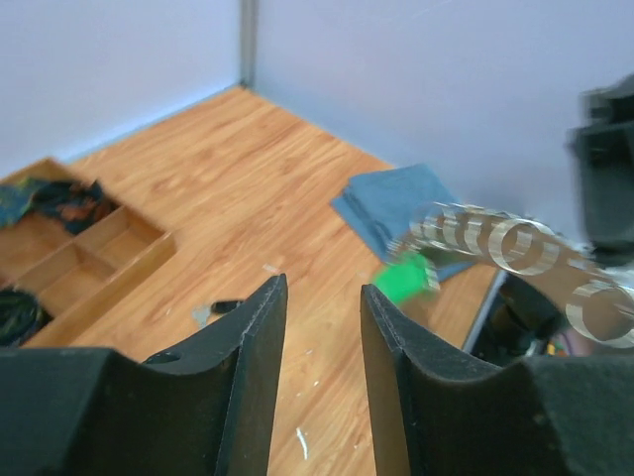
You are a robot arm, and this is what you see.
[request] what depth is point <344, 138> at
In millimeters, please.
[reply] I'd say 923 mm.
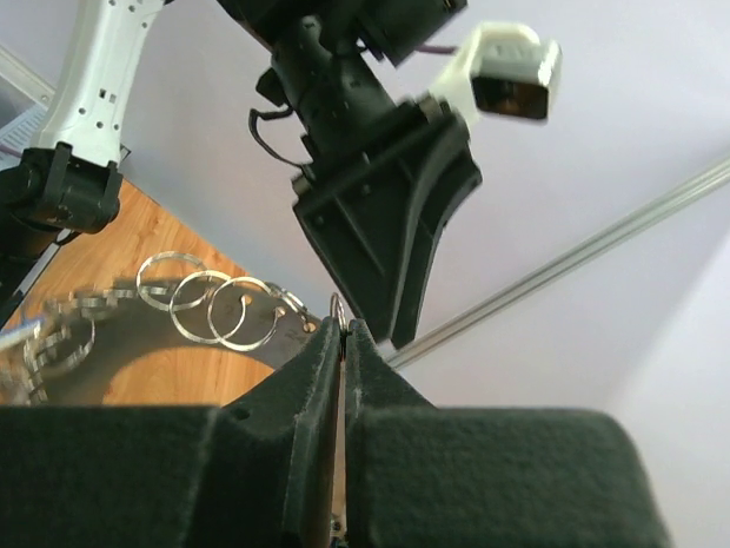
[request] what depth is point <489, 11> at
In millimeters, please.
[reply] I'd say 665 mm.
